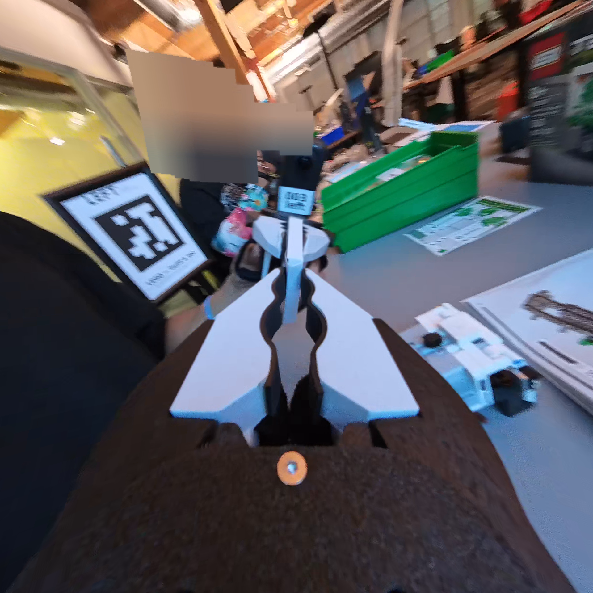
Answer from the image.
| farther one between point 178,208 and point 555,405 | point 178,208 |
| foreground pick, point 586,578 vs point 438,40 | point 586,578 |
| point 356,4 camera depth (m) | 4.846 |
